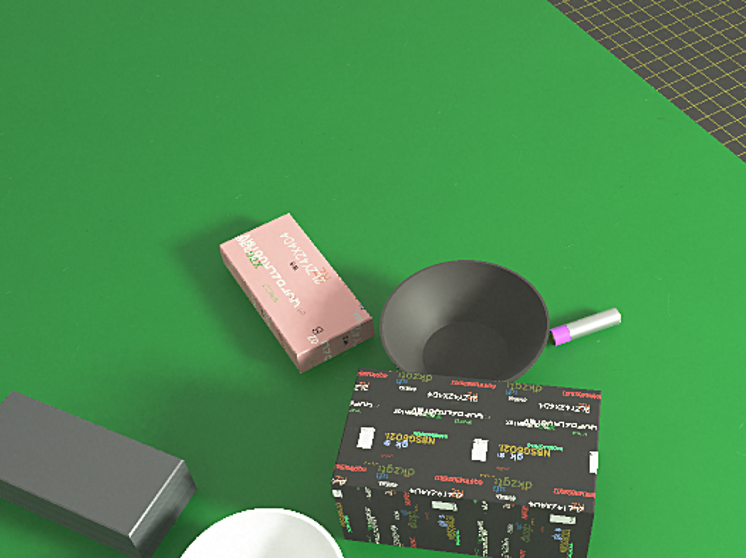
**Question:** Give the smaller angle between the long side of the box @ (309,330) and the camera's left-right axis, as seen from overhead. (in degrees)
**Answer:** About 60 deg

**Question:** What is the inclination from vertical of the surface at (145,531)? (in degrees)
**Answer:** About 0 deg

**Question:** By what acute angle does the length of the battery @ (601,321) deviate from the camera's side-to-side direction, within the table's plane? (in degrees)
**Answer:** About 19 deg

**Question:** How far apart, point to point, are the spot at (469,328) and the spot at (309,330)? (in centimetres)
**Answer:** About 10cm

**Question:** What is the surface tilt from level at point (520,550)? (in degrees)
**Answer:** About 90 deg

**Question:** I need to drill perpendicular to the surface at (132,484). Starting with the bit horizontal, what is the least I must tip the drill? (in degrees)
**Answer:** About 90 deg

